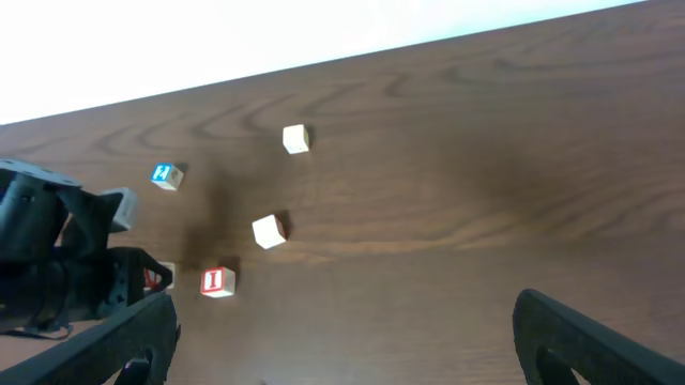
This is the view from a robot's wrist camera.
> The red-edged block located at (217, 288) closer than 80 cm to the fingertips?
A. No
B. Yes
B. Yes
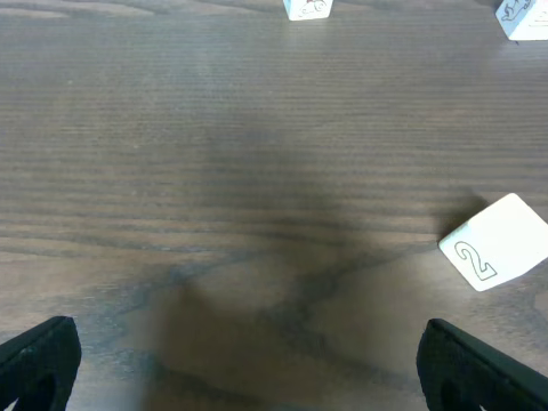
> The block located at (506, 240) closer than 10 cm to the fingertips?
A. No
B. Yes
A. No
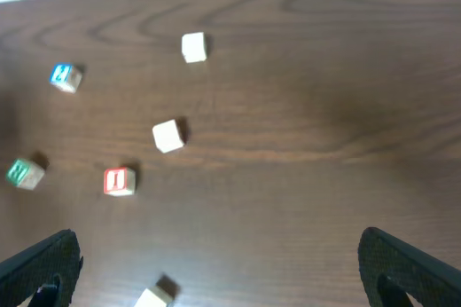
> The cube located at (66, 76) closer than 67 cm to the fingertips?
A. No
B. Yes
B. Yes
